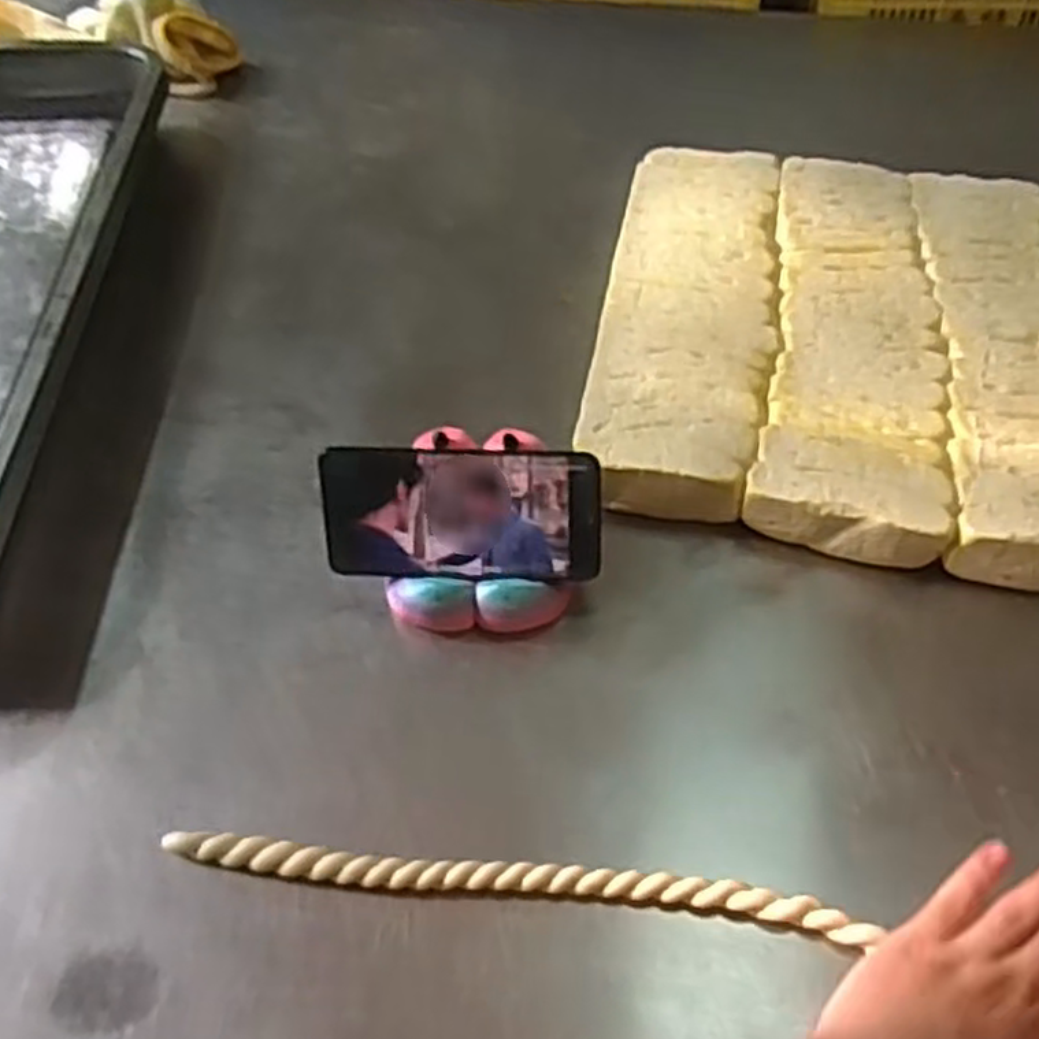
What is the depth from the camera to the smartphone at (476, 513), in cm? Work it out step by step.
Opposite edges: (323, 509), (601, 516)
Physical size parallel to the image plane ~ 16.2 cm
Size in the image = sqrt((601 - 323)**2 + (516 - 509)**2) = 278 px
Focal length ~ 1010 px
Distance from the camera = focal length * physical size / size in the image = 1010 * 16.2 / 278 = 58.9 cm
